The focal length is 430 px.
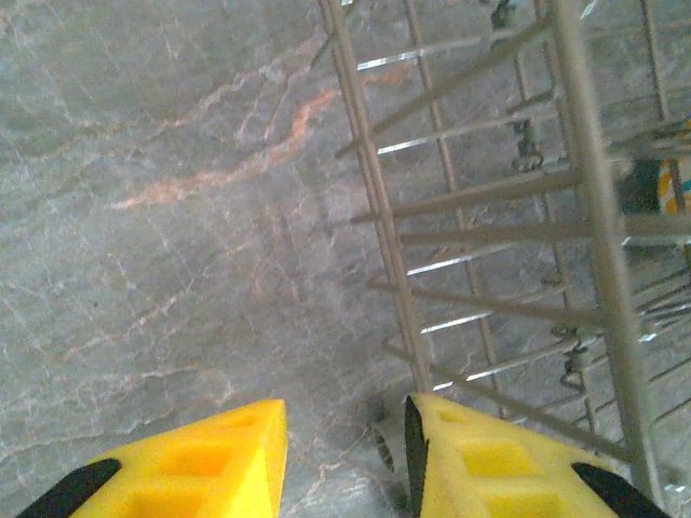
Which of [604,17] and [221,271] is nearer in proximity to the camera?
[221,271]

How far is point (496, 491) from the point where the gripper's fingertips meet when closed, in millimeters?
41

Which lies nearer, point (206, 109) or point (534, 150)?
point (206, 109)

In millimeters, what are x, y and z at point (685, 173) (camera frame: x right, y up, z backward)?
(226, 57, -276)

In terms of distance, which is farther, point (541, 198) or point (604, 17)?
point (604, 17)

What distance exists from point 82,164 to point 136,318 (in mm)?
73

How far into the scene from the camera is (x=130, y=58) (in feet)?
0.64

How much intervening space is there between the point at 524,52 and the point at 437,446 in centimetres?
28.0

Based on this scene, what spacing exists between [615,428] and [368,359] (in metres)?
0.20

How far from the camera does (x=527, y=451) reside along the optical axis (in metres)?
0.07

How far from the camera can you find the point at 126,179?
193mm

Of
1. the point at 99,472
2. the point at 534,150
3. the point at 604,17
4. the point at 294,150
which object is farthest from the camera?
the point at 604,17

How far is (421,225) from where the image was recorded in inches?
9.62

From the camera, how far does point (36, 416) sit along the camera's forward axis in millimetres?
180

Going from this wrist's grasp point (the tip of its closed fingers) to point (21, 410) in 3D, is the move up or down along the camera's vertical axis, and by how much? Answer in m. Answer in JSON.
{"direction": "down", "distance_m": 0.029}

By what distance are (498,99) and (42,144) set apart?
0.25 meters

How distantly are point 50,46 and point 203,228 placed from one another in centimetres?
10.0

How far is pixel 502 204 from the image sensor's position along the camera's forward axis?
264 mm

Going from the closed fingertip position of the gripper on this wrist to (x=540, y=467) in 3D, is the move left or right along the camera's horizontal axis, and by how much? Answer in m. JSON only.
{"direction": "right", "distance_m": 0.029}

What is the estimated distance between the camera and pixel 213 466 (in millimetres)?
73

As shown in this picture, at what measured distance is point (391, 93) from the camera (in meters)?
0.24

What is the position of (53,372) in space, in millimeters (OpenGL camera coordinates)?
(-125, -49, -183)

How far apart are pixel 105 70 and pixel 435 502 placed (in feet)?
0.70

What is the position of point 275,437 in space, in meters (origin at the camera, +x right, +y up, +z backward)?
(-0.013, -0.035, -0.082)

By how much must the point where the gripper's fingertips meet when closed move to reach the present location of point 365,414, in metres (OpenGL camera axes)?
(0.013, -0.050, -0.139)

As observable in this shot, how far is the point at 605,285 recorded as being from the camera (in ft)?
0.26

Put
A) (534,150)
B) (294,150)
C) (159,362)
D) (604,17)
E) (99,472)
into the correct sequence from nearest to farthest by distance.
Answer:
(99,472), (159,362), (294,150), (534,150), (604,17)
